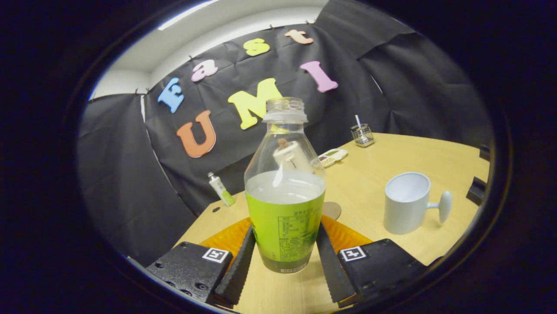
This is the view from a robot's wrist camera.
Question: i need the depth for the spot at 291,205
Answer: 8.6 centimetres

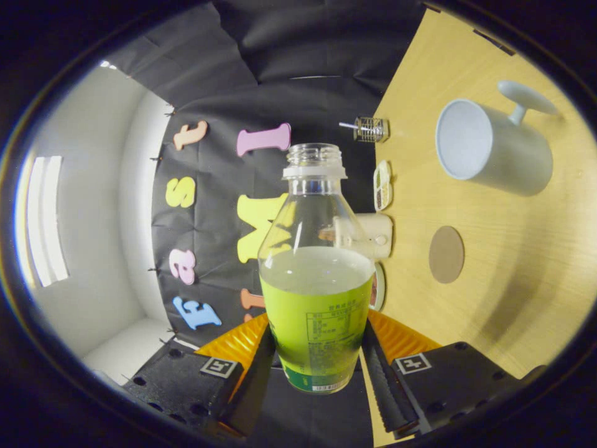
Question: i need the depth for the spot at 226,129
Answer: 88.3 centimetres

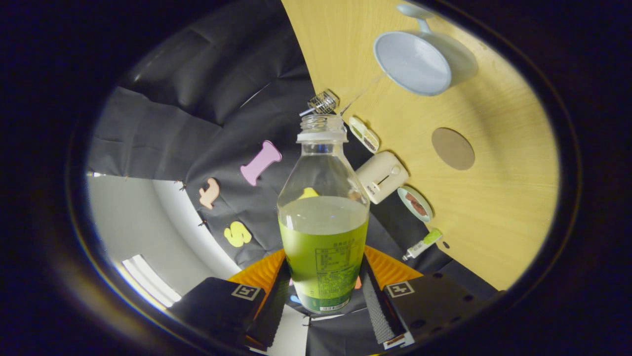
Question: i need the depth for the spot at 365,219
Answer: 9.8 centimetres

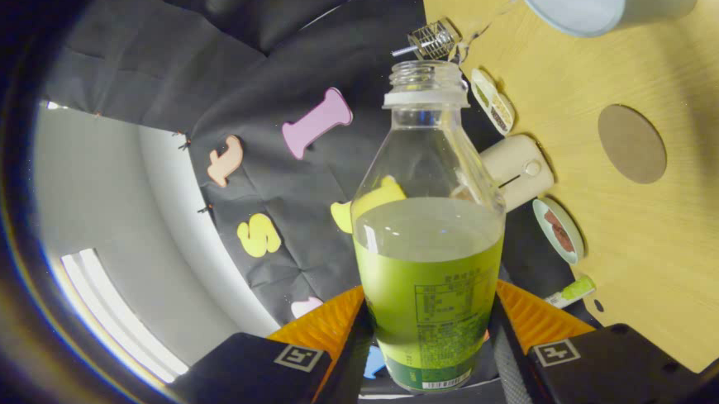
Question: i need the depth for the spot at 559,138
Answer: 36.6 centimetres

